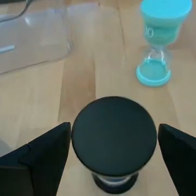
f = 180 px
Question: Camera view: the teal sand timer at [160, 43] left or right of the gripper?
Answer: right

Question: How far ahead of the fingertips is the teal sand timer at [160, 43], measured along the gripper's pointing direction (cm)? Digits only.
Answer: 8.8

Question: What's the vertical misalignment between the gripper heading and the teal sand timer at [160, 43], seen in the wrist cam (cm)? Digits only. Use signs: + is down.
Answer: -4.8

